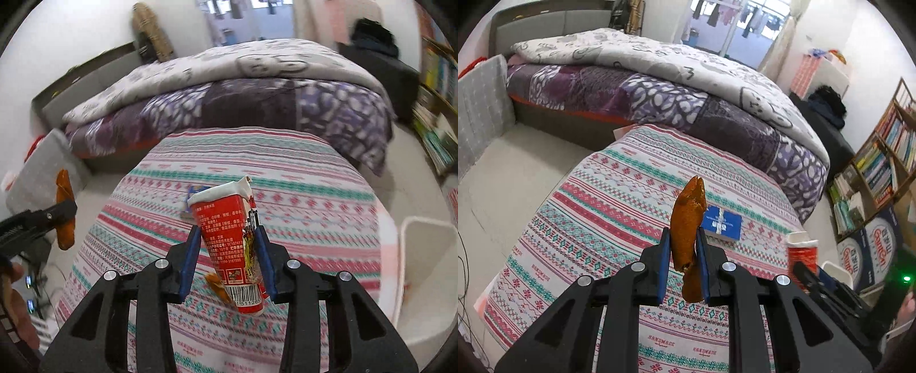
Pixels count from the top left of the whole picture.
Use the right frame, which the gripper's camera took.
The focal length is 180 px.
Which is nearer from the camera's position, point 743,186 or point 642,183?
point 642,183

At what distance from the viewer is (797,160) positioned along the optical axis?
1.553ft

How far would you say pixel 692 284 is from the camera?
107 mm

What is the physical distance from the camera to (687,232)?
0.107m

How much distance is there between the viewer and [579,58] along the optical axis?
49.2 cm

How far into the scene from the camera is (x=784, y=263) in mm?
315

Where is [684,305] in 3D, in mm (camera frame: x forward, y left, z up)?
(228, -1, -176)

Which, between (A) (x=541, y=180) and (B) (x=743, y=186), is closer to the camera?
(B) (x=743, y=186)

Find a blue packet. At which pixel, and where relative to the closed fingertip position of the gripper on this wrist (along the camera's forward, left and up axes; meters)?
(722,225), offset (0.183, -0.073, -0.030)

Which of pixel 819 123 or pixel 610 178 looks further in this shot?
pixel 819 123

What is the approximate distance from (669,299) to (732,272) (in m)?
0.208

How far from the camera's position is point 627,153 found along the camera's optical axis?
37.5cm

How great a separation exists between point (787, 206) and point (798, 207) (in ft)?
0.437

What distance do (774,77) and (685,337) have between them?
2542mm

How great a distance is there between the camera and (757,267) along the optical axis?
0.296 meters

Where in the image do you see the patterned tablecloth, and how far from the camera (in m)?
(595, 206), 0.286 m

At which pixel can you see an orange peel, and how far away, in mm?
[688, 227], 108 mm

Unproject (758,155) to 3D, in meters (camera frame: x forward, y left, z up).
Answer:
(0.486, -0.221, 0.101)

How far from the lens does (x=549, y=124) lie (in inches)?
25.60

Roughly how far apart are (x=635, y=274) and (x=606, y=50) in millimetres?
783
